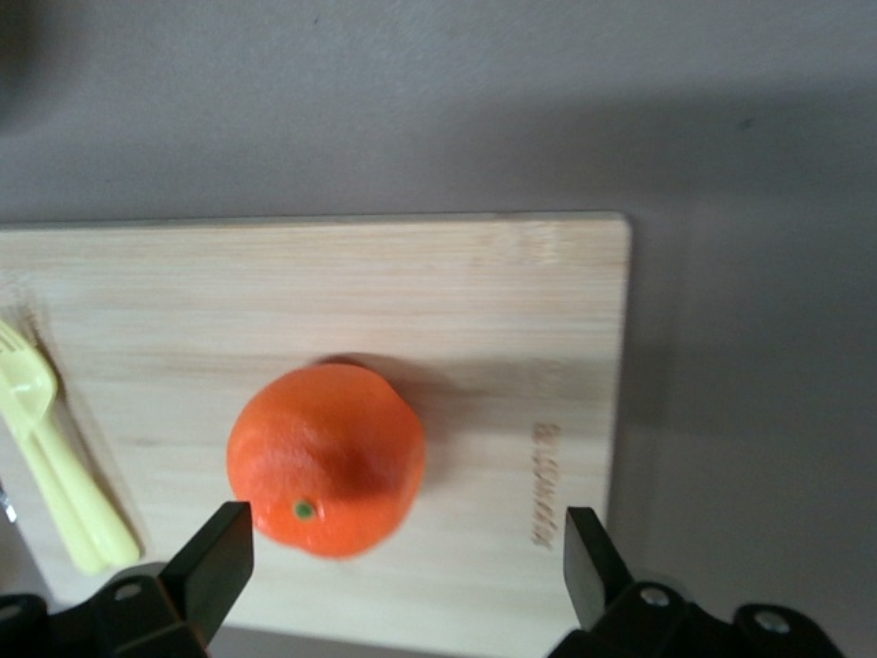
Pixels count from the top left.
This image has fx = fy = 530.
Grasp planning: width of the orange? 73 mm
Determine whether the board or the orange is closer to the camera. the orange
Work out how far the board @ 488,315 is from the orange @ 326,448. 78 mm
